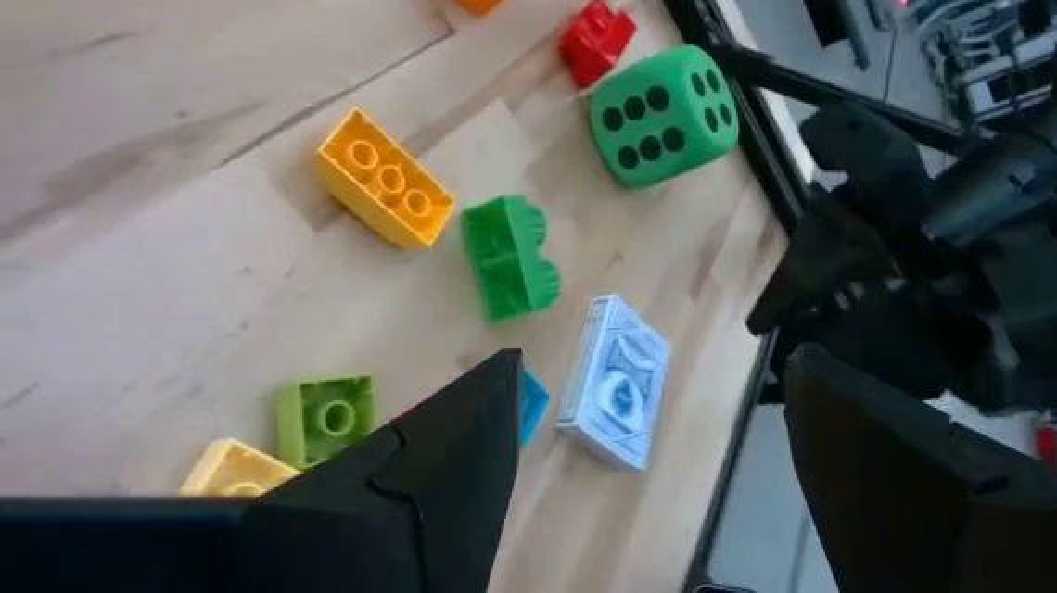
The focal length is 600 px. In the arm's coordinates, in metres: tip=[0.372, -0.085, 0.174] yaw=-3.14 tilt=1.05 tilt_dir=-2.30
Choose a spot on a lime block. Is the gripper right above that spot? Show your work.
Lime block: pixel (329, 417)
Spot straight below the gripper: (248, 429)
Gap right in the image ≈ 0.023 m
Gap up in the image ≈ 0.005 m
Image right, in the arm's axes = (cos(yaw), sin(yaw)) = (cos(-3.14), sin(-3.14)) = (-1.000, -0.002)
Image up, in the arm's axes = (-sin(yaw), cos(yaw)) = (0.002, -1.000)
Move = gap right · image right + gap up · image up = 0.023 · (-1.000, -0.002) + 0.005 · (0.002, -1.000) = (-0.023, -0.005) m
Goal = tip + move = (0.372, -0.085) + (-0.023, -0.005) = (0.349, -0.090) m
Distance to move = √((-0.023)² + (-0.005)²) = 0.024 m
Lined up (within 0.02 m)? 0.024 ≥ 0.02, so no
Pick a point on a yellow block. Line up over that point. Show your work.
Yellow block: pixel (382, 180)
Spot straight below the gripper: (248, 429)
Gap right in the image ≈ 0.032 m
Gap up in the image ≈ 0.112 m
Image right, in the arm's axes = (cos(yaw), sin(yaw)) = (cos(-3.14), sin(-3.14)) = (-1.000, -0.002)
Image up, in the arm's axes = (-sin(yaw), cos(yaw)) = (0.002, -1.000)
Move = gap right · image right + gap up · image up = 0.032 · (-1.000, -0.002) + 0.112 · (0.002, -1.000) = (-0.032, -0.112) m
Goal = tip + move = (0.372, -0.085) + (-0.032, -0.112) = (0.340, -0.197) m
Distance to move = √((-0.032)² + (-0.112)²) = 0.116 m
Already lined up (within 0.02 m)? 0.116 ≥ 0.02, so no
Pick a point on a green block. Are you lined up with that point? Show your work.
Green block: pixel (509, 258)
Spot straight below the gripper: (248, 429)
Gap right in the image ≈ 0.100 m
Gap up in the image ≈ 0.091 m
Image right, in the arm's axes = (cos(yaw), sin(yaw)) = (cos(-3.14), sin(-3.14)) = (-1.000, -0.002)
Image up, in the arm's axes = (-sin(yaw), cos(yaw)) = (0.002, -1.000)
Move = gap right · image right + gap up · image up = 0.100 · (-1.000, -0.002) + 0.091 · (0.002, -1.000) = (-0.100, -0.091) m
Goal = tip + move = (0.372, -0.085) + (-0.100, -0.091) = (0.272, -0.176) m
Distance to move = √((-0.100)² + (-0.091)²) = 0.135 m
Lined up (within 0.02 m)? 0.135 ≥ 0.02, so no
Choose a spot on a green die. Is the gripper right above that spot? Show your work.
Green die: pixel (661, 115)
Spot straight below the gripper: (248, 429)
Gap right in the image ≈ 0.195 m
Gap up in the image ≈ 0.212 m
Image right, in the arm's axes = (cos(yaw), sin(yaw)) = (cos(-3.14), sin(-3.14)) = (-1.000, -0.002)
Image up, in the arm's axes = (-sin(yaw), cos(yaw)) = (0.002, -1.000)
Move = gap right · image right + gap up · image up = 0.195 · (-1.000, -0.002) + 0.212 · (0.002, -1.000) = (-0.195, -0.212) m
Goal = tip + move = (0.372, -0.085) + (-0.195, -0.212) = (0.177, -0.297) m
Distance to move = √((-0.195)² + (-0.212)²) = 0.288 m
Lined up (within 0.02 m)? 0.288 ≥ 0.02, so no
